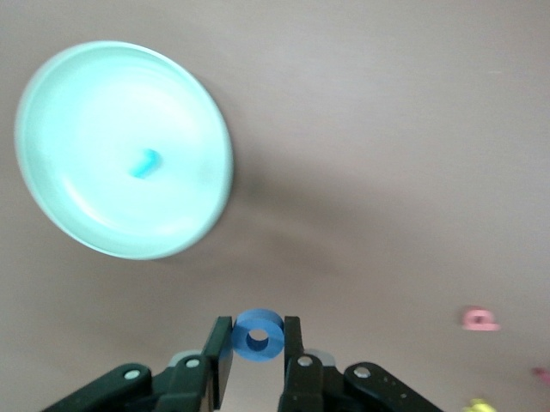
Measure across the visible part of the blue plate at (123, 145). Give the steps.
True size ≈ 19.5 cm
Edge pixels: (78, 241), (169, 59)
Size in pixels = sqrt((169 - 78)^2 + (241 - 59)^2) = 203 px
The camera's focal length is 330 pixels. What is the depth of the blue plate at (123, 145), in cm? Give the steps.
Depth = focal length * true size / size in pixels = 330 * 19.5 / 203 = 31.7 cm
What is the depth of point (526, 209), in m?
0.320
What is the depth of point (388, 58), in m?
0.292
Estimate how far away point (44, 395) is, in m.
0.415
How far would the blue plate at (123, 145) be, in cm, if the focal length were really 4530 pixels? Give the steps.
Depth = focal length * true size / size in pixels = 4530 * 19.5 / 203 = 435.1 cm
